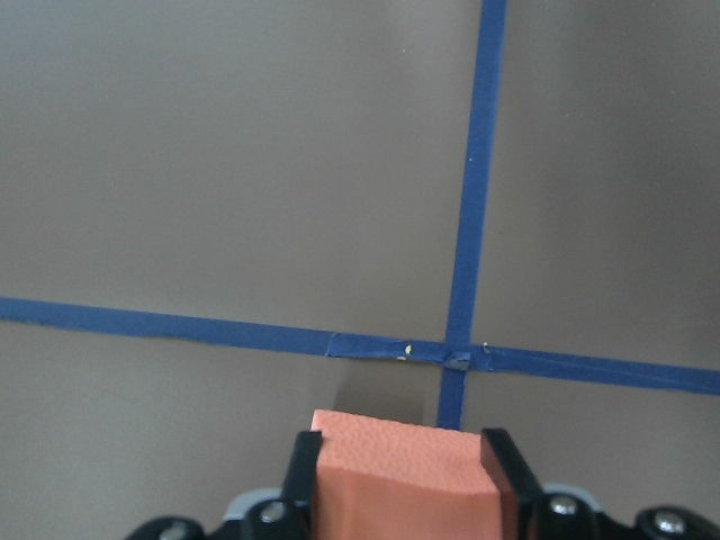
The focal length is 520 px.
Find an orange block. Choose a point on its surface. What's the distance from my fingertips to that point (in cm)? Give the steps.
Where the fingertips would meet: pixel (401, 459), depth ≈ 16.0 cm
Orange block: pixel (396, 480), depth ≈ 12.7 cm
Forward = object depth - fingertip depth = 12.7 - 16.0 = -3.3 cm
Right of the fingertips ≈ -0.4 cm
Down from the fingertips ≈ -0.7 cm
Distance = √(forward² + right² + down²) = √((-3.3)² + (-0.4)² + (-0.7)²) = 3.4 cm
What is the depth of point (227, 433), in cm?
19.5
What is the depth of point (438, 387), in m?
0.198
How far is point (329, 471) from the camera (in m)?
0.129
